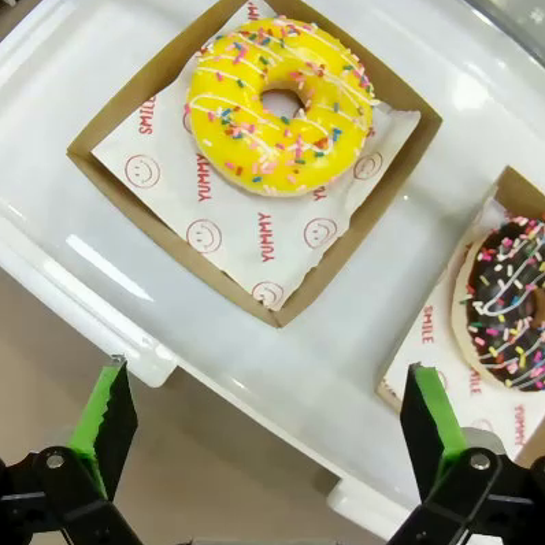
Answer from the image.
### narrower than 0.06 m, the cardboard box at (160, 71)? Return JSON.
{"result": false}

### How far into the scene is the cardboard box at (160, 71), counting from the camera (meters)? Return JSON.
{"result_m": 0.240}

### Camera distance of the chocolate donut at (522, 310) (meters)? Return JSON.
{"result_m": 0.219}

